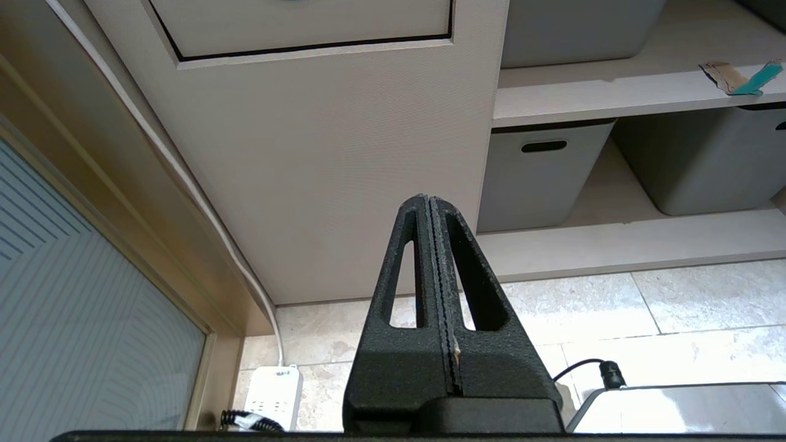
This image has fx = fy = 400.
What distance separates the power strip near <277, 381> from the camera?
About 709 mm

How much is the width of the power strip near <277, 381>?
About 94 mm

